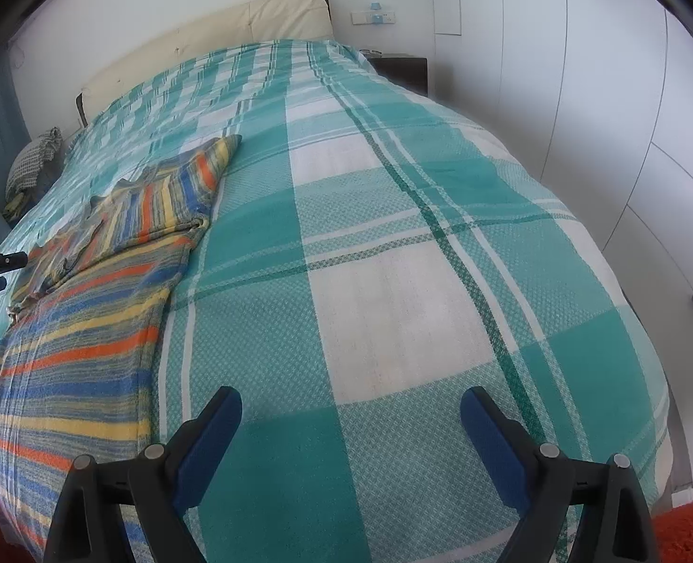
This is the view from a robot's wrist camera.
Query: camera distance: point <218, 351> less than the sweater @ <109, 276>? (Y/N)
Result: Y.
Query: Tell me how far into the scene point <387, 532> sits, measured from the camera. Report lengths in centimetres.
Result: 7.8cm.
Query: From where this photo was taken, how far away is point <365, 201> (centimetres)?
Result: 19.6cm.
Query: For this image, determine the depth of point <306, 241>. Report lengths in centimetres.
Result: 17.8cm.
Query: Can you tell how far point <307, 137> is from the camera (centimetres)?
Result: 28.9cm.
